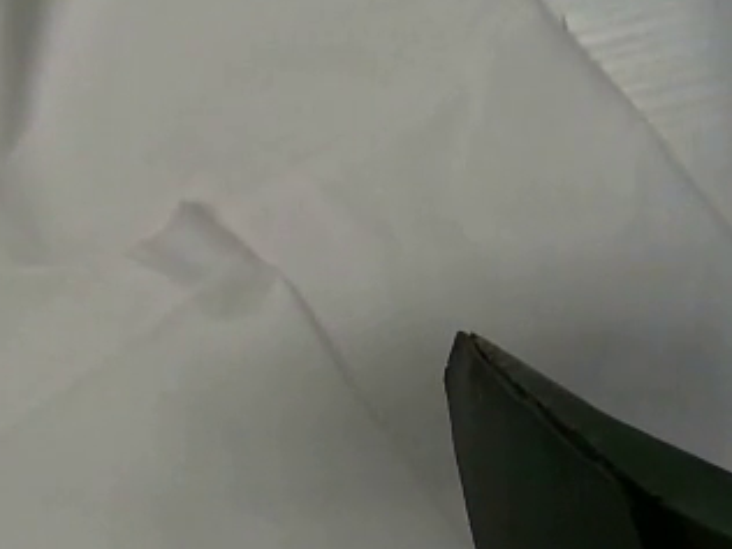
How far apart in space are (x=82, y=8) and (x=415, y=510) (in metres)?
0.19

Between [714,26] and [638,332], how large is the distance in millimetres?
85

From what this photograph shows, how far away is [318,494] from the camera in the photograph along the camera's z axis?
28.5cm

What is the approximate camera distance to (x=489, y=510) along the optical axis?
133 millimetres

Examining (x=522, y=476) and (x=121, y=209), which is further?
(x=121, y=209)

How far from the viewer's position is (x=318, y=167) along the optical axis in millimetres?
275

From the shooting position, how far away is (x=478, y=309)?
27.1 cm

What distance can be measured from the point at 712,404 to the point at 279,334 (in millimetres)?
124

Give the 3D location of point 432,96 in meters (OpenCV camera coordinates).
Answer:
(0.019, -0.052, 0.267)

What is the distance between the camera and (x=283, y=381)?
28.4cm

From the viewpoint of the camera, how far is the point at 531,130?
0.26 meters

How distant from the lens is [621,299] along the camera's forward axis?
0.26 metres

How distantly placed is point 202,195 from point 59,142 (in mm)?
53

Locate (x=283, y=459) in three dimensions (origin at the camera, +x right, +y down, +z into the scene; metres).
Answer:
(-0.026, 0.058, 0.286)

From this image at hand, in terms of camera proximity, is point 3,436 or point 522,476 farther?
point 3,436

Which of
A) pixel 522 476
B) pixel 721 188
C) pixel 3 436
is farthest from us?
pixel 3 436

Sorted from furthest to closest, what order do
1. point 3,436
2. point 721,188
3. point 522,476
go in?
point 3,436, point 721,188, point 522,476

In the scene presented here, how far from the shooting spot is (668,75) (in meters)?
0.26

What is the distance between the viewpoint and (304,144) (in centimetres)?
27.5

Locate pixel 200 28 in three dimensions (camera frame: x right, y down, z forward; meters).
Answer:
(-0.051, -0.076, 0.276)

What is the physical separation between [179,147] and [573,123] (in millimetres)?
118

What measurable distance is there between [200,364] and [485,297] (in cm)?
9.2

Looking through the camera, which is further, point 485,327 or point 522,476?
point 485,327
